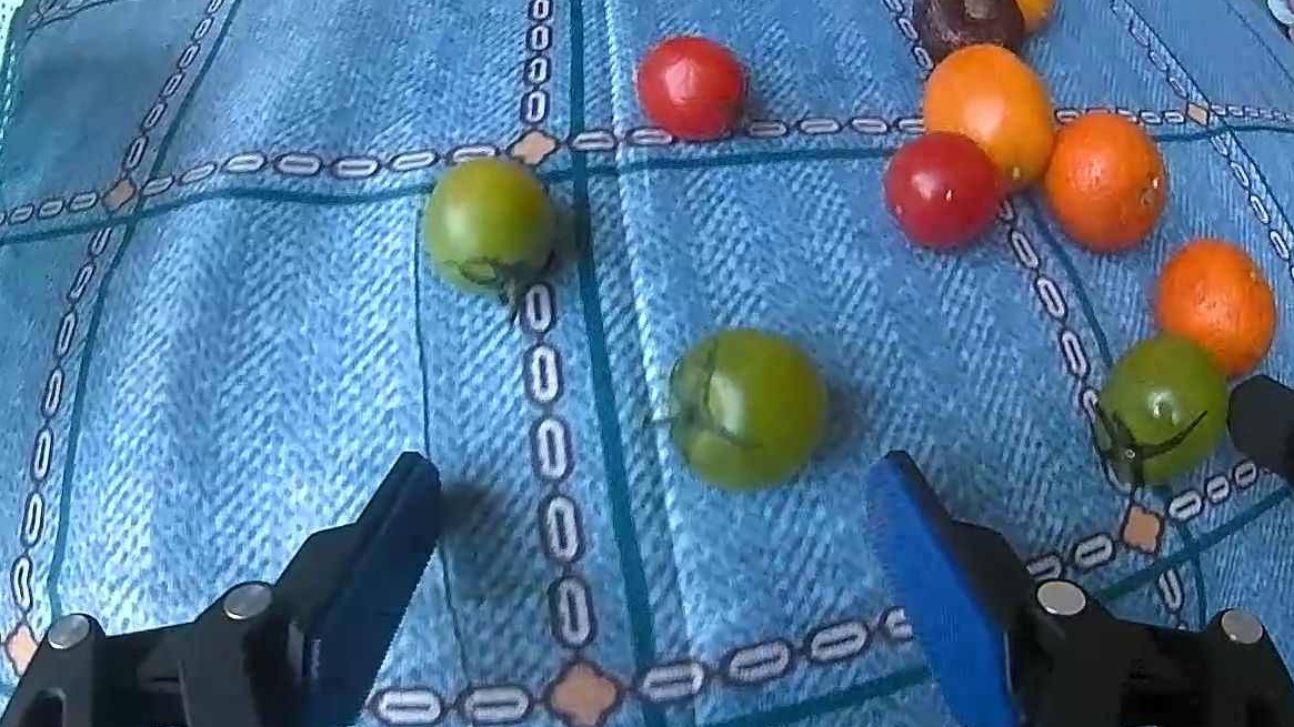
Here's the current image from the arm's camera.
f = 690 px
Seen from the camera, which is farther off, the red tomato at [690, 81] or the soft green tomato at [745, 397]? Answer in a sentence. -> Comparing how far the red tomato at [690, 81] and the soft green tomato at [745, 397] are from the camera, the farther is the red tomato.
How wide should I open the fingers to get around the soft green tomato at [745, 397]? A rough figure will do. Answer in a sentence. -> A gripper closing on the soft green tomato at [745, 397] needs an opening of about 1 inch.
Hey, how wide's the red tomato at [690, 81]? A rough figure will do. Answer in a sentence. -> The red tomato at [690, 81] is approximately 1 inch in width.
